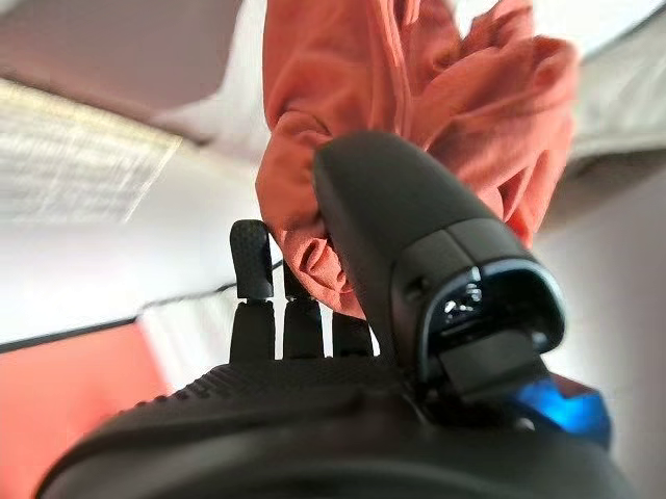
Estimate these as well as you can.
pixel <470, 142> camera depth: 11.5 centimeters.
